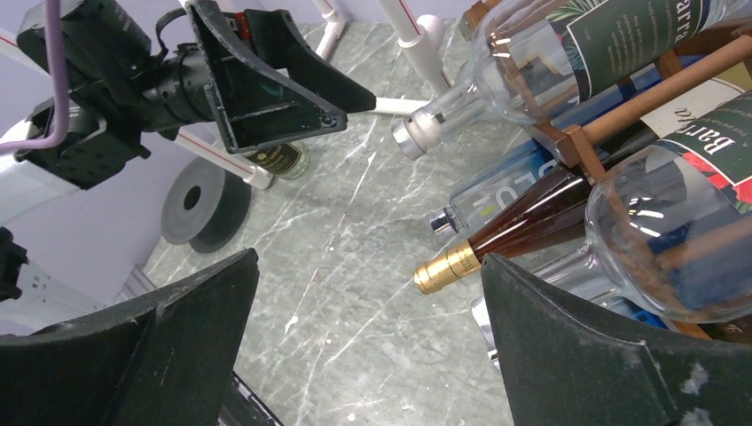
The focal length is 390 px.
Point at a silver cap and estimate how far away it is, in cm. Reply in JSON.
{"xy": [408, 145], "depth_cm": 30.4}
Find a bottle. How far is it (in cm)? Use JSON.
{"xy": [554, 49], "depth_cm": 23.9}
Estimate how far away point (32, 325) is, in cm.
49.1
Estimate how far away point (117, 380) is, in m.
0.071
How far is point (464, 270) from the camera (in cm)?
34.0
